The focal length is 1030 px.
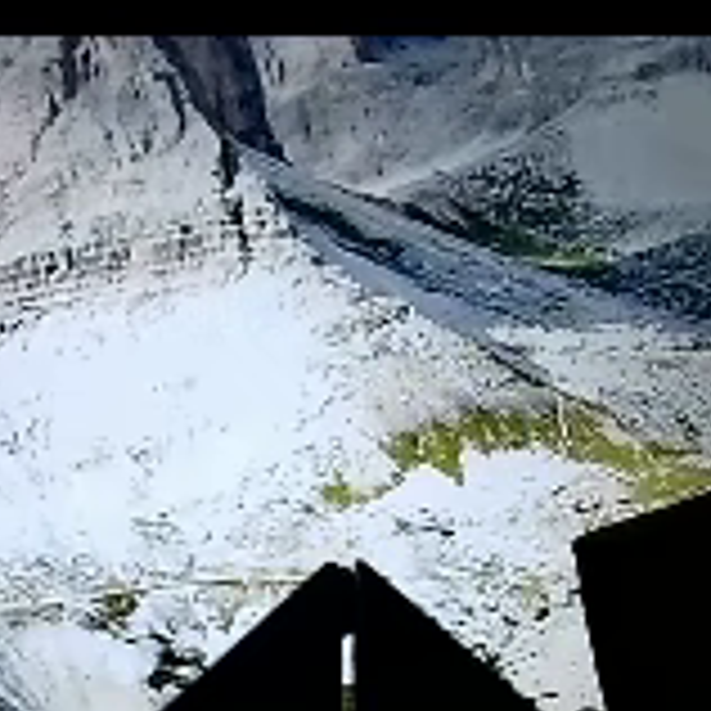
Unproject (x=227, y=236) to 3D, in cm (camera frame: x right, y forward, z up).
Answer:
(-5.5, 45.0, 5.1)

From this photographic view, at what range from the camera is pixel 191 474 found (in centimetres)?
42.2

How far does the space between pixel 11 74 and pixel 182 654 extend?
10.13 inches

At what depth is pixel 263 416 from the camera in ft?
1.42

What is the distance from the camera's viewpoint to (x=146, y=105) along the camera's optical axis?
45.7 cm

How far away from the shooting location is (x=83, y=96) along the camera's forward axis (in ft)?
1.48

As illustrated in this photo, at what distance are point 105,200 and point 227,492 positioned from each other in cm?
13.6

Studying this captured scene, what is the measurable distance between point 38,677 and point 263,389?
0.15 meters

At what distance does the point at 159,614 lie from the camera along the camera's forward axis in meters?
0.41

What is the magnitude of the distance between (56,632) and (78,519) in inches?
1.82

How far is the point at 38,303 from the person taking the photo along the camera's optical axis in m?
0.43

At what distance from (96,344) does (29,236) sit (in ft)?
0.18

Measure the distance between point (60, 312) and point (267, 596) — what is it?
5.79 inches

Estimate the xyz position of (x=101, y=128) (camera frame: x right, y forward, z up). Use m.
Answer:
(-0.110, 0.449, 0.098)

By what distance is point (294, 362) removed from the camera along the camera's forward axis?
44.0cm

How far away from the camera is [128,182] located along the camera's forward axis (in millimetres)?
447

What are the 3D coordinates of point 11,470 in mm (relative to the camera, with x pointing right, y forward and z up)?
(-139, 406, -46)

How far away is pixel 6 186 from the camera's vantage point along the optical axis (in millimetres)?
434
